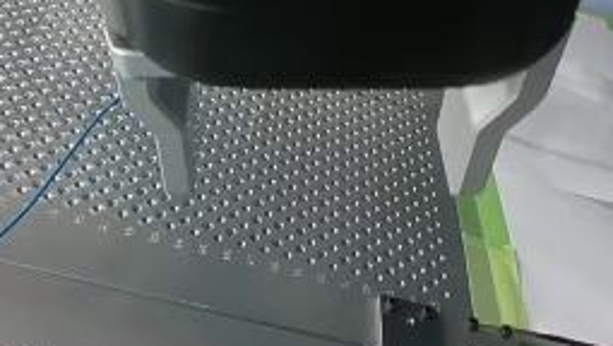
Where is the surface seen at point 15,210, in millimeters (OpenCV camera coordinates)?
(-215, 28, 530)

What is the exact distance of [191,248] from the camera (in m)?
0.557

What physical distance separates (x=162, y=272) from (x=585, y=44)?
2.603 ft

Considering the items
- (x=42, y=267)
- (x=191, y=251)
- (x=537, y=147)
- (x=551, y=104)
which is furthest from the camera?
(x=551, y=104)

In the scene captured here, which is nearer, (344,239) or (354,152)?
(344,239)

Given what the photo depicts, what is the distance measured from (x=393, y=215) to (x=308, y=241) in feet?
0.344

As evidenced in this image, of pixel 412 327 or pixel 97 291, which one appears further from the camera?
pixel 412 327

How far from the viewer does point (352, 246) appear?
2.097 feet

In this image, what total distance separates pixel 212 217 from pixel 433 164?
26.8 centimetres

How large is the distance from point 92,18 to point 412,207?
38.2cm

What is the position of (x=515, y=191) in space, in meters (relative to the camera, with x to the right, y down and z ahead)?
(0.216, 0.018, 0.773)

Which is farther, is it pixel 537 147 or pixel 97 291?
pixel 537 147

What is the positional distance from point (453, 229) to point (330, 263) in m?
0.153

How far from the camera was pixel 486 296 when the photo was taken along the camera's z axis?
63.6 cm

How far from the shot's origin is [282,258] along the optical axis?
58.6cm

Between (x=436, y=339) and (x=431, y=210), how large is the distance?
0.166 meters

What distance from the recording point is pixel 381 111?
0.797m

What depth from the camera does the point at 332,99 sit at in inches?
30.80

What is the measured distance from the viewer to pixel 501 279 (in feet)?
2.162

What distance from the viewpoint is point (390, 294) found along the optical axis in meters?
0.603

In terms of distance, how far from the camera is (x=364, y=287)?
0.598 metres

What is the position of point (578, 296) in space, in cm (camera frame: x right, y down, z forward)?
(24.4, 11.1, 68.0)

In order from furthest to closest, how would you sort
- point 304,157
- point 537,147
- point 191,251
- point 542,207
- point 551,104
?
point 551,104, point 537,147, point 542,207, point 304,157, point 191,251
